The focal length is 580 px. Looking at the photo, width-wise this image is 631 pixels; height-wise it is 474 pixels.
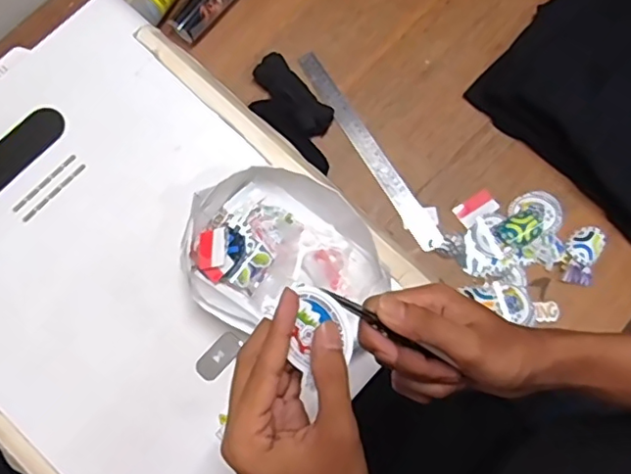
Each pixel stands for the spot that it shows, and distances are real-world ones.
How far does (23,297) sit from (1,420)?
11.7 centimetres

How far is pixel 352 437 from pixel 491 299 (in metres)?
0.44

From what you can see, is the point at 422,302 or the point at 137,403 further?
the point at 137,403

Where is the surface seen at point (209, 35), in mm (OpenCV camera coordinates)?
(-148, -281, 805)

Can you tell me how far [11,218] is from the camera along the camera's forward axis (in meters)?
0.59

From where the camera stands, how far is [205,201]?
0.55 m

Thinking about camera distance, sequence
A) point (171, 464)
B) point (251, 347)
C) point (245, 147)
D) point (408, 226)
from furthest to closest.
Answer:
point (408, 226) → point (245, 147) → point (171, 464) → point (251, 347)

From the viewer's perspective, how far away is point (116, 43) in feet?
2.06

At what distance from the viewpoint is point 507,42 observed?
0.81m

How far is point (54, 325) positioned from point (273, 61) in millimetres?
446

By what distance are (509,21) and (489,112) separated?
0.499 ft

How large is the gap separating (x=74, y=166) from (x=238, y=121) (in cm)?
17.6

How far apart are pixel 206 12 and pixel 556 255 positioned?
0.57m

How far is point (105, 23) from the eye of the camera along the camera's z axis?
2.079ft

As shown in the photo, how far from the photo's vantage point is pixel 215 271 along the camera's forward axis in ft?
1.83

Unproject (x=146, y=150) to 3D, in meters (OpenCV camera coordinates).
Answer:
(-0.177, -0.091, 0.603)

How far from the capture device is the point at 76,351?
56.0 centimetres

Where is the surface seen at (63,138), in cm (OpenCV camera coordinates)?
(-26.5, -10.4, 60.6)

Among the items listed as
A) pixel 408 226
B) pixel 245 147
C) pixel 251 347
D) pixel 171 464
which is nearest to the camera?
pixel 251 347

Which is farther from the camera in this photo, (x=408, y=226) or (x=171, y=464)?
(x=408, y=226)

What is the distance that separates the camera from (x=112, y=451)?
540 mm

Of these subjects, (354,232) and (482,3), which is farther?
(482,3)

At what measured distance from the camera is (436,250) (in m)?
0.75
